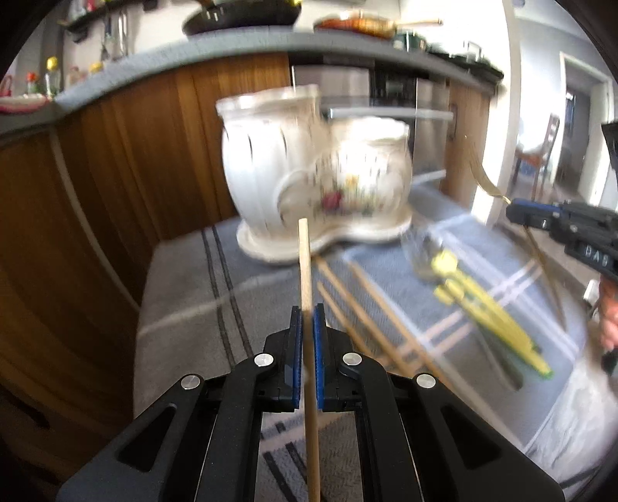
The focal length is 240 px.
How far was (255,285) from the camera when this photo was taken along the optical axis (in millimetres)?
209

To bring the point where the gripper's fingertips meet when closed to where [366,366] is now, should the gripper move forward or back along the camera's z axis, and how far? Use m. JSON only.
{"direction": "back", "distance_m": 0.056}

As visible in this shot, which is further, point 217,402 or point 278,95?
point 278,95

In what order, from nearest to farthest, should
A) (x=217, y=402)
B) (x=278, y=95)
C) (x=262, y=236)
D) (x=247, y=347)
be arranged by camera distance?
(x=217, y=402), (x=278, y=95), (x=247, y=347), (x=262, y=236)

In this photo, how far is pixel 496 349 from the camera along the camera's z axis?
0.434 feet

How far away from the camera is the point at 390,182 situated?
185 mm

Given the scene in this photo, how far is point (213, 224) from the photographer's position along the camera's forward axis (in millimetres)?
466

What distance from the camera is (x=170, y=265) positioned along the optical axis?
0.240 metres

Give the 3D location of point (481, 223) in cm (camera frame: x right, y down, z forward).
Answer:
(23.6, -4.4, 26.4)

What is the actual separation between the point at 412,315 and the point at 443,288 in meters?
0.045

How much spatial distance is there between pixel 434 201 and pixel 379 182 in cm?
18.3

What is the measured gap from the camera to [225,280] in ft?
0.705

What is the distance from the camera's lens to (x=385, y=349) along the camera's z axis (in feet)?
0.498

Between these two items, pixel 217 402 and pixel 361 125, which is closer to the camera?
pixel 217 402

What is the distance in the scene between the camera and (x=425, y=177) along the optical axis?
68.5 cm

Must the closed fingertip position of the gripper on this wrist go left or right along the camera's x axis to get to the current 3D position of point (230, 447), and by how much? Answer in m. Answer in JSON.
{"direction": "left", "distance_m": 0.019}

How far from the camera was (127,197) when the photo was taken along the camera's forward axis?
1.107 ft

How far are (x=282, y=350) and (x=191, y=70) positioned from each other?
1.456 ft

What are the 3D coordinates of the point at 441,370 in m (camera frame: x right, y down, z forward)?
(0.091, 0.079, 0.131)

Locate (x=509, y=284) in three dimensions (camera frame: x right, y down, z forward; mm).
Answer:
(205, 29, 179)

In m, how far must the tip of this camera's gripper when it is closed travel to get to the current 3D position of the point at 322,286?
0.075

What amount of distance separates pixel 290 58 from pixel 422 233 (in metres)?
0.416

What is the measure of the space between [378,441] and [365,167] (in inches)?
7.11

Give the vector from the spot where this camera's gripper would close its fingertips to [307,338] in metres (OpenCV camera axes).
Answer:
(-0.001, 0.008, -0.013)

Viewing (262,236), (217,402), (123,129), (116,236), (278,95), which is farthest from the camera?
(116,236)

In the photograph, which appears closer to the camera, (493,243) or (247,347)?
(247,347)

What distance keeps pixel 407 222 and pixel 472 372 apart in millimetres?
159
